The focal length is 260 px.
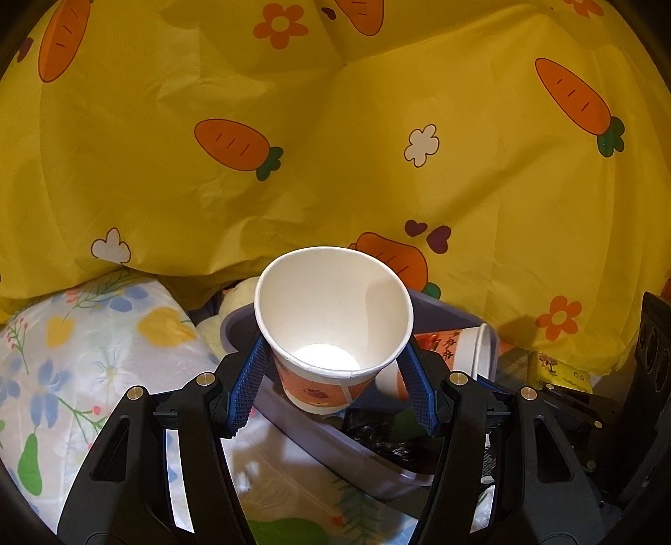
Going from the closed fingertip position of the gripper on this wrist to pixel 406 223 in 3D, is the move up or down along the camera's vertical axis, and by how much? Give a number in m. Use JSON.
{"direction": "up", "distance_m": 0.102}

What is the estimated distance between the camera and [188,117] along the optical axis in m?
0.290

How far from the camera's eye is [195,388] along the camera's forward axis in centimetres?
6.7

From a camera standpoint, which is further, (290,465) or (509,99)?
(509,99)

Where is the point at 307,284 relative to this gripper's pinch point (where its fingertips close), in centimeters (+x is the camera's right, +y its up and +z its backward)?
(-1.2, 2.6, 0.0)

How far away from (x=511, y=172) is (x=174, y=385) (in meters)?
0.486

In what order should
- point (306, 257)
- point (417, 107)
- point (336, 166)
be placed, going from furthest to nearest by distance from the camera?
point (336, 166)
point (417, 107)
point (306, 257)

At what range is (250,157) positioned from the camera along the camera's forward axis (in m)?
0.385

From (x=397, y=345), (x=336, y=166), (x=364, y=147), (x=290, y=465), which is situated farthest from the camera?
(x=336, y=166)

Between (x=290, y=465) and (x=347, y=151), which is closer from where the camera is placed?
(x=290, y=465)

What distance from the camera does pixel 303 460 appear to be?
17.2 centimetres

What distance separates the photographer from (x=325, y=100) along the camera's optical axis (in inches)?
15.34

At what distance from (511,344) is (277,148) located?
0.528 m

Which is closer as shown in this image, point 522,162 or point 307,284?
point 307,284

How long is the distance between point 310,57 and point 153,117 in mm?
266

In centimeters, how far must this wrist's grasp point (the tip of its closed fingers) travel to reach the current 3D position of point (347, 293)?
2.2

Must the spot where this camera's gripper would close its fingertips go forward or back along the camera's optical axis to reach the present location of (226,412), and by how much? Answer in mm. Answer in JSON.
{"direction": "back", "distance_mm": 67}

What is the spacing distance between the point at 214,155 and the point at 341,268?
1.115 feet

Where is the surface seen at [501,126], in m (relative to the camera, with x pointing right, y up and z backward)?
(0.232, 0.193, -0.253)

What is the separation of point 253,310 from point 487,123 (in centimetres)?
38.0

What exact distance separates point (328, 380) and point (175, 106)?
40.3 cm

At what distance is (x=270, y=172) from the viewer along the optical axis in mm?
425

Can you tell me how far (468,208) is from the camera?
33.4 centimetres

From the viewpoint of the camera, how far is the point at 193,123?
30.0 cm

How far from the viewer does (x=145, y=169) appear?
10.68 inches

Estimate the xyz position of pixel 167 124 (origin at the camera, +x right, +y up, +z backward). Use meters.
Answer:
(-0.242, 0.210, -0.275)

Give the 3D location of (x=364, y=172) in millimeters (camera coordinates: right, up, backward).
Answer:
(55, 160, -411)
